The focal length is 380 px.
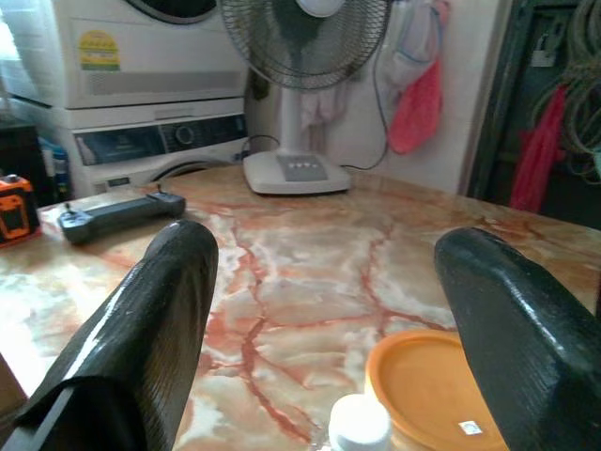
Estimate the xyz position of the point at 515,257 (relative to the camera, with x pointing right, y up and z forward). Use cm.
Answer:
(4.4, -0.7, 7.9)

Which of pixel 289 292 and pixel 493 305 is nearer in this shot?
pixel 493 305

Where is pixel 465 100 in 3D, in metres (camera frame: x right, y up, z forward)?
(0.410, 0.318, 0.966)

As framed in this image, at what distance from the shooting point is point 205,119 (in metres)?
1.16

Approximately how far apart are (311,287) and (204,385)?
0.656 ft

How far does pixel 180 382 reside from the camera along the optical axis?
0.238 ft

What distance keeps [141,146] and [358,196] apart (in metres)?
0.59

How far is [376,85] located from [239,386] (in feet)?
3.07

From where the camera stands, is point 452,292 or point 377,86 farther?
point 377,86

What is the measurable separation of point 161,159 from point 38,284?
610 mm

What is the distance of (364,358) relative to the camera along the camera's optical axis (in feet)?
1.31

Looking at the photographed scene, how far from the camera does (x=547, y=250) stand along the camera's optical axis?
0.65 meters

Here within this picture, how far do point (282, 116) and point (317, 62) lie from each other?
0.16 m

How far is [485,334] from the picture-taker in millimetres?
79

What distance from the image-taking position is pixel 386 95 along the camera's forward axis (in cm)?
105.5

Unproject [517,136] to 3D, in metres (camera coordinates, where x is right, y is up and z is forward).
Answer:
(0.568, 0.235, 1.009)

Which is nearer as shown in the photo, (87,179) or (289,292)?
(289,292)

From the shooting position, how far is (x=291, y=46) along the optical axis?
0.76 metres

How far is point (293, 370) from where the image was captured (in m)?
0.38

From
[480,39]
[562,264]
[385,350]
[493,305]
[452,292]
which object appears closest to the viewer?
[493,305]

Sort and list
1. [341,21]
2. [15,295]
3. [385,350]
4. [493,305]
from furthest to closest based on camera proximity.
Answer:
[341,21] → [15,295] → [385,350] → [493,305]

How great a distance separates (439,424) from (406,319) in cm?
18.6

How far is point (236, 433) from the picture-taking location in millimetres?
314
